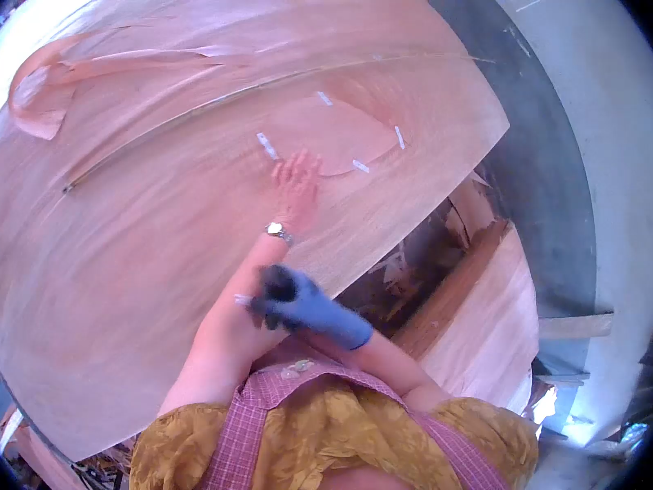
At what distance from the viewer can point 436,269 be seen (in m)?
1.565

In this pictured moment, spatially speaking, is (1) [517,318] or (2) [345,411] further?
(1) [517,318]

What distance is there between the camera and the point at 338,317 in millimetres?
341

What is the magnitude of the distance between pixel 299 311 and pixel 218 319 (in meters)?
0.111

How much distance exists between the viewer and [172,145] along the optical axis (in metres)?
0.408

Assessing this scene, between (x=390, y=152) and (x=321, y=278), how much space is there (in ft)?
1.224

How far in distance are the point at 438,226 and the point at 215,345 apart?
1678 millimetres

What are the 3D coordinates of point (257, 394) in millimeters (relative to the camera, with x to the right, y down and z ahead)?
(-70, 158, 222)

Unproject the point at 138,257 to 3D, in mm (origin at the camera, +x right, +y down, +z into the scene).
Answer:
(-368, 29, 391)

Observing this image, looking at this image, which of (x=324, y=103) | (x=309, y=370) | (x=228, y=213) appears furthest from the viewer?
(x=324, y=103)

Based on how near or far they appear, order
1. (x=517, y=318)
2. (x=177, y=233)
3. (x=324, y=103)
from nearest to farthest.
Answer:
(x=177, y=233), (x=324, y=103), (x=517, y=318)

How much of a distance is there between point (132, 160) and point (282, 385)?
486 millimetres

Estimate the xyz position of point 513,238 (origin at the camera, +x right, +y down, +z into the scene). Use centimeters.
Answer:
(114.3, -2.5, 122.2)

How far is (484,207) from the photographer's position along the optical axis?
1.848m

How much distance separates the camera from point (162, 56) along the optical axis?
41.3cm

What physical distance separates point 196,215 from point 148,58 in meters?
0.500

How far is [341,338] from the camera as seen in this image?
13.33 inches

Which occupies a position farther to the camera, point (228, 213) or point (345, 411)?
point (228, 213)

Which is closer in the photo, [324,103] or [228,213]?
[228,213]

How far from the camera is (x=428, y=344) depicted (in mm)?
956

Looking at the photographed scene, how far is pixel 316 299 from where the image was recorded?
1.114ft

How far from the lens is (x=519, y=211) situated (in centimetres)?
165.5

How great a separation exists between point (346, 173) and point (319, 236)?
165mm
